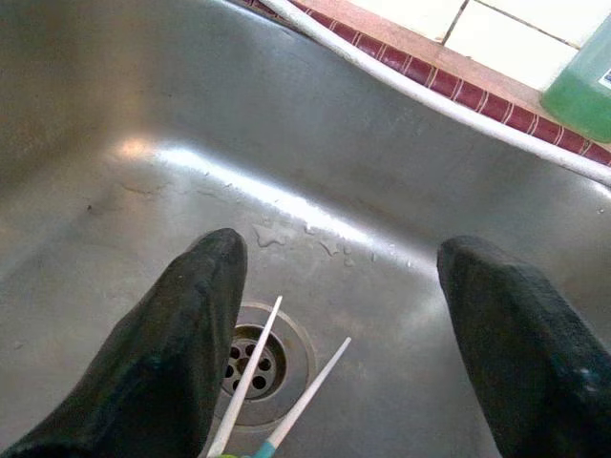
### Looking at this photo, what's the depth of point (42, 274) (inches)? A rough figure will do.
10 inches

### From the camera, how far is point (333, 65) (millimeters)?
253 millimeters

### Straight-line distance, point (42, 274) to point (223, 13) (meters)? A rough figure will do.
0.21 meters

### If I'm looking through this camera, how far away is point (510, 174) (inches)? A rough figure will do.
10 inches

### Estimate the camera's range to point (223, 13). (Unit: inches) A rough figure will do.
10 inches

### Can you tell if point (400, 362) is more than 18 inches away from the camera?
no

